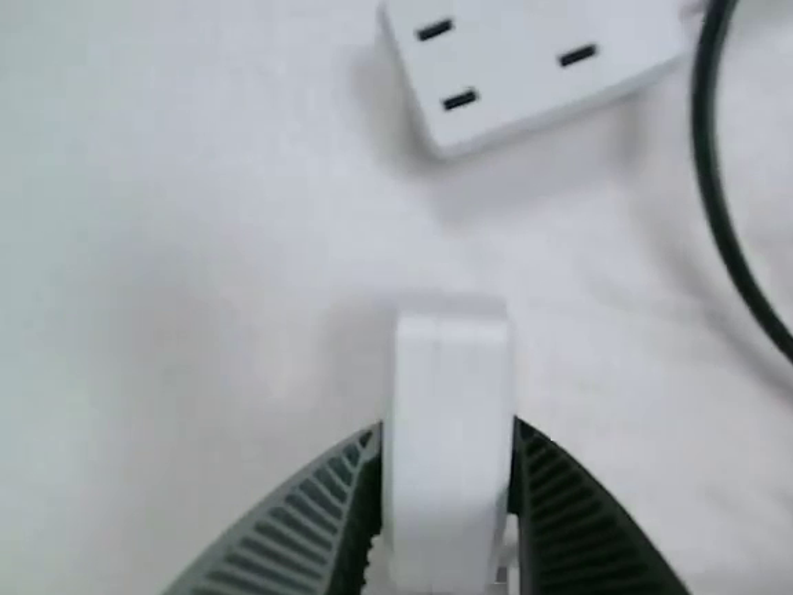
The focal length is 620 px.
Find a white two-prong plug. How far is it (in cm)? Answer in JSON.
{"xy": [443, 441], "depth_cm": 10.8}
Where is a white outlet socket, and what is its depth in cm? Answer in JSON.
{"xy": [530, 62], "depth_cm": 10.6}
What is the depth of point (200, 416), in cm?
13.7
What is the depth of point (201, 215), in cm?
13.0
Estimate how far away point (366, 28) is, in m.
0.119
